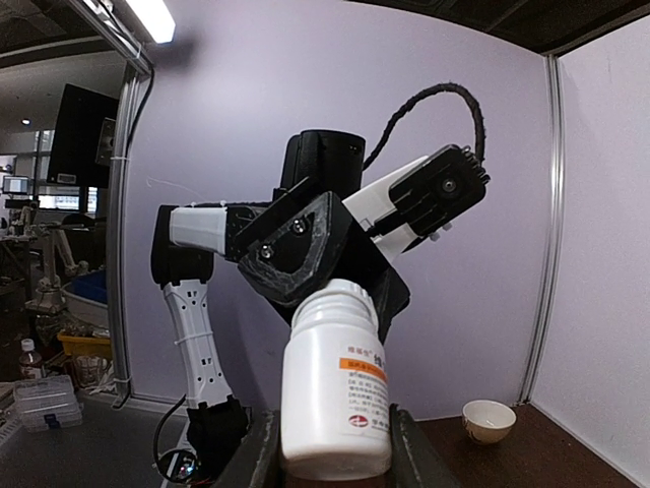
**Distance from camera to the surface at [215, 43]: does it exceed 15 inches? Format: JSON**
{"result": true}

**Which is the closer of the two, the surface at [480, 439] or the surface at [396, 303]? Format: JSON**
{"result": "surface at [396, 303]"}

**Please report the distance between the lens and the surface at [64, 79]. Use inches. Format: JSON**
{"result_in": 106.2}

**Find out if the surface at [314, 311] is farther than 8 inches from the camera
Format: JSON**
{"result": false}

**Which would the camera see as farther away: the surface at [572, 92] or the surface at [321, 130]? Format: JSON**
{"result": "surface at [572, 92]"}

